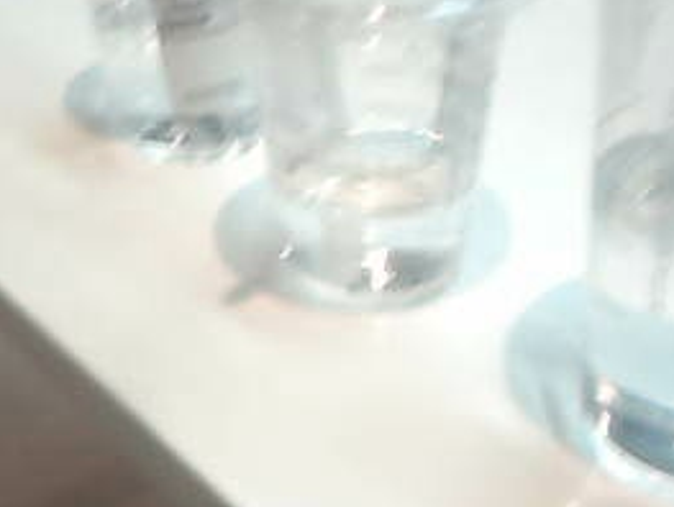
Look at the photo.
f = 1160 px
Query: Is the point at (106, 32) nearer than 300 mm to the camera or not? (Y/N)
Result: N
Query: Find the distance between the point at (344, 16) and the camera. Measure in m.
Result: about 0.299 m
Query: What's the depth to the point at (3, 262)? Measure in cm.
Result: about 39.1 cm
